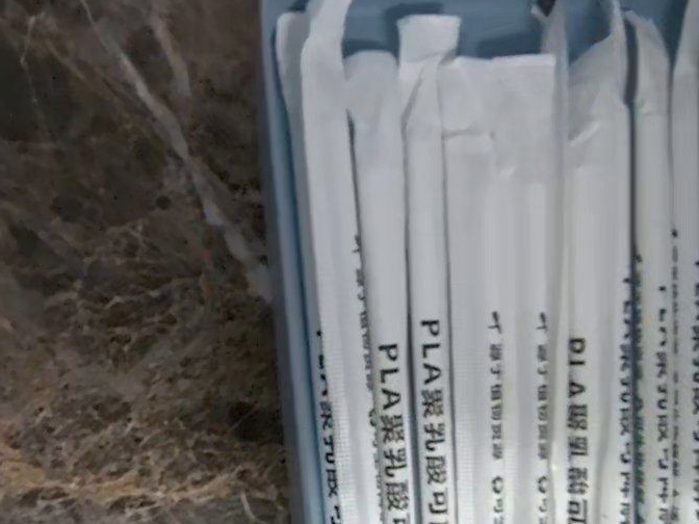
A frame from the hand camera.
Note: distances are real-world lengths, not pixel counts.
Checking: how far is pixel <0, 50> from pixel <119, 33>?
around 26 mm

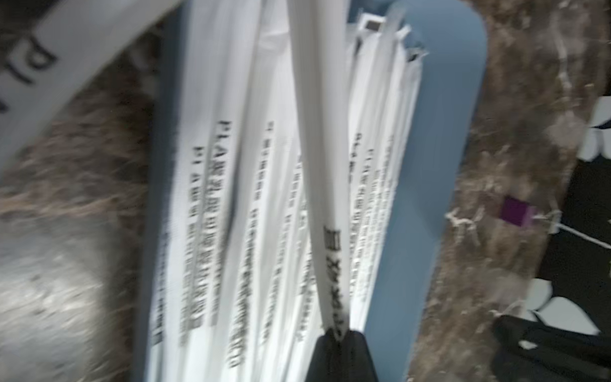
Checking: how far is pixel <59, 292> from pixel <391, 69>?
around 186 mm

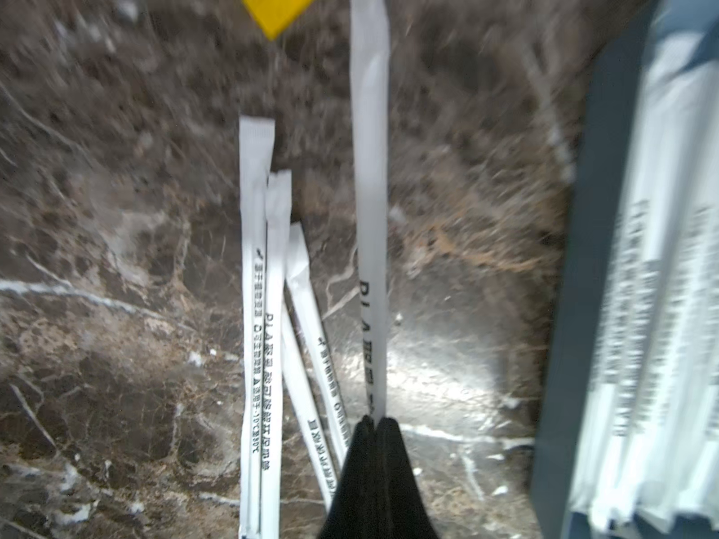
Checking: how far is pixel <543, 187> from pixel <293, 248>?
around 128 mm

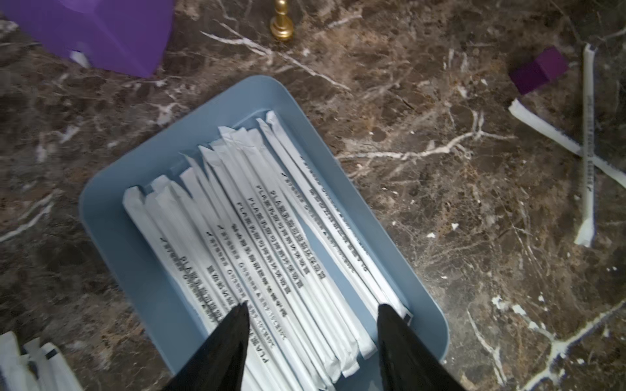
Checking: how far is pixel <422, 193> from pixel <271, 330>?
around 193 mm

